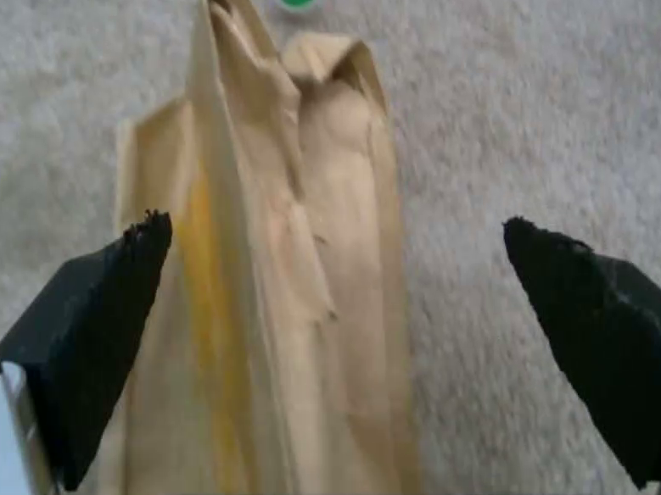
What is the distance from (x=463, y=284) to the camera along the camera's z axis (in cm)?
17.8

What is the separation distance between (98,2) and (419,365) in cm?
22.4

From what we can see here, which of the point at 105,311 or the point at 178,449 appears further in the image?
the point at 178,449

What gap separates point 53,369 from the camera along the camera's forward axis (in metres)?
0.069

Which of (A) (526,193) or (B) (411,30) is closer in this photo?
(A) (526,193)

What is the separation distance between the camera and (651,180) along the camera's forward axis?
0.212 meters

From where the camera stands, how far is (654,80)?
243mm

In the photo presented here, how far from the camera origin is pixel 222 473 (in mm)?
133

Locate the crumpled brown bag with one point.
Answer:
(281, 304)

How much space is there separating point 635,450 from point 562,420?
0.079 metres

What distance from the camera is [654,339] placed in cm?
8.2

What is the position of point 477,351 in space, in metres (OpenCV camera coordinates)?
(0.057, 0.030, 0.166)

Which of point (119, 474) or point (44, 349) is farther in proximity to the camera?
point (119, 474)

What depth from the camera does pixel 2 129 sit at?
183mm

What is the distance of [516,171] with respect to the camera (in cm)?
20.5

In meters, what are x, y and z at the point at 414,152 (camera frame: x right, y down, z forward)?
(0.040, -0.035, 0.203)

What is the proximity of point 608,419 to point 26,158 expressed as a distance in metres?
0.223

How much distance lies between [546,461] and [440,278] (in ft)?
0.202
